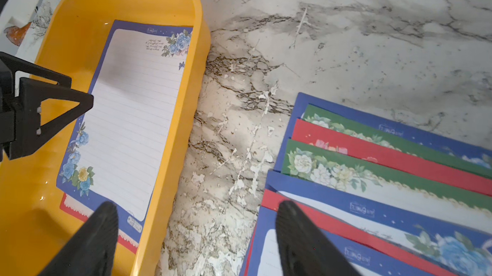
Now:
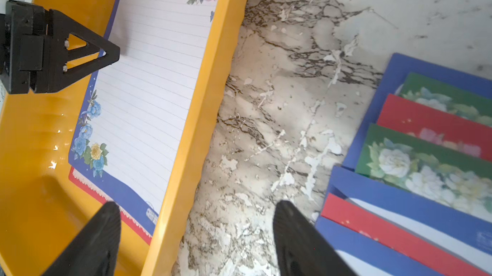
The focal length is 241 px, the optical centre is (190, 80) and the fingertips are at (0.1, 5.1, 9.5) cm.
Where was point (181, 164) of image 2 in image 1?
[161, 179]
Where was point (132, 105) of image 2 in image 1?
[117, 134]
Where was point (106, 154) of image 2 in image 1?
[92, 175]
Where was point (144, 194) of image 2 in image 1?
[128, 207]
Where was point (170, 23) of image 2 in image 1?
[148, 69]
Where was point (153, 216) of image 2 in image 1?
[138, 225]
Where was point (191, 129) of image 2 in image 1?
[168, 151]
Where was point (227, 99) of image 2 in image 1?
[195, 128]
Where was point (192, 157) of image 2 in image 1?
[170, 173]
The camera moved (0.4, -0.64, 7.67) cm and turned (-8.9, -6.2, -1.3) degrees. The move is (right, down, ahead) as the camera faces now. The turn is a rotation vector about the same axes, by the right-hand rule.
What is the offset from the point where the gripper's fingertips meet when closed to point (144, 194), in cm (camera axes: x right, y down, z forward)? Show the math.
Same point in image 1: (128, 207)
Lens distortion: small, but non-square pixels can throw off triangulation
Depth ~ 23.6 cm
Right of the camera ~ -4.5 cm
Down from the camera ~ 10.5 cm
Offset = (right, down, depth) - fingertips = (-4.5, 10.5, 23.6) - (0.1, 5.1, 9.5) = (-4.6, 5.4, 14.1) cm
Would closing now pinch that exact spot? no
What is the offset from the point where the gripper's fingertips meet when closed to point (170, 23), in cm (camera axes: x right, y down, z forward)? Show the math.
Same point in image 1: (148, 69)
Lens distortion: small, but non-square pixels can throw off triangulation
Depth ~ 25.1 cm
Right of the camera ~ -2.1 cm
Down from the camera ~ -5.5 cm
Offset = (right, down, depth) - fingertips = (-2.1, -5.5, 25.1) - (0.1, 5.1, 9.5) = (-2.2, -10.6, 15.6) cm
Would closing now pinch that exact spot? no
